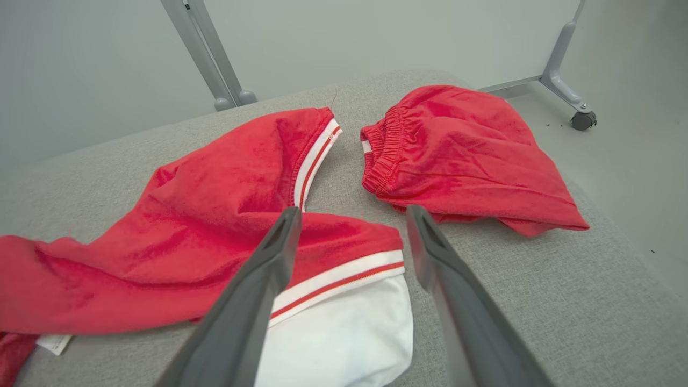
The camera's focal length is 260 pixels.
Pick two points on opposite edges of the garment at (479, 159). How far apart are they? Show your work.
True size ~ 17.9 cm
Edge pixels: (361, 140), (558, 172)
Apparent size = sqrt((558 - 361)**2 + (172 - 140)**2) = 200 px
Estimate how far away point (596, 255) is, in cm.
21.0
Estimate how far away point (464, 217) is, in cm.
21.8
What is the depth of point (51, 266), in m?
0.212
